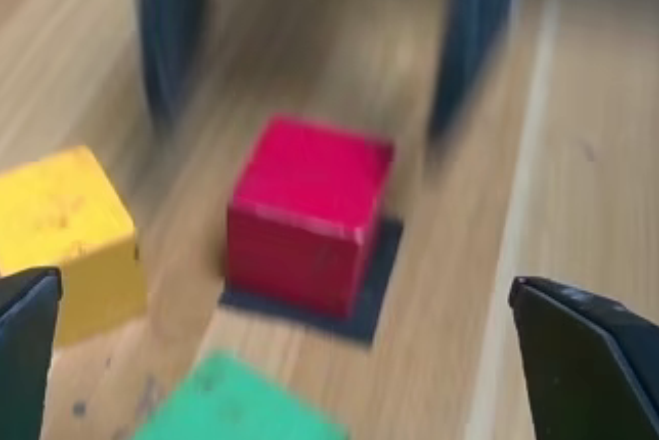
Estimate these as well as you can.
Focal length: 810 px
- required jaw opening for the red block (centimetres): 4.2
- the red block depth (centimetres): 22.6
